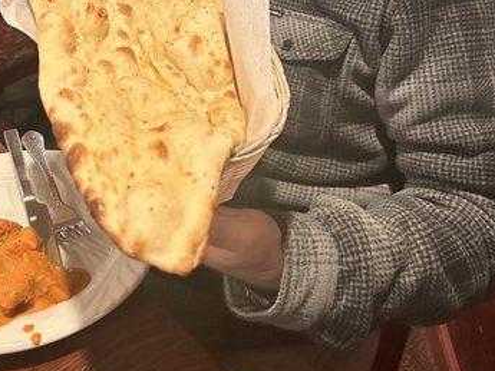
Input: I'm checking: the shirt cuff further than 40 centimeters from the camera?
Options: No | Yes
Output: Yes
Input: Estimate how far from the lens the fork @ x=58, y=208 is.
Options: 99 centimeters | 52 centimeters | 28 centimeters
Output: 99 centimeters
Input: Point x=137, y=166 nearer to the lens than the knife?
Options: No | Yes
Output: Yes
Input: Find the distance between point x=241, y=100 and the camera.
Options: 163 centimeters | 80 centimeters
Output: 80 centimeters
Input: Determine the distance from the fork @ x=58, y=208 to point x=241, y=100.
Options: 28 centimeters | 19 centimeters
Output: 28 centimeters
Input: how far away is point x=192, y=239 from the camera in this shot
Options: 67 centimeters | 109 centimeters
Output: 67 centimeters
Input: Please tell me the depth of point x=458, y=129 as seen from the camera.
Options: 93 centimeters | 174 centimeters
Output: 93 centimeters
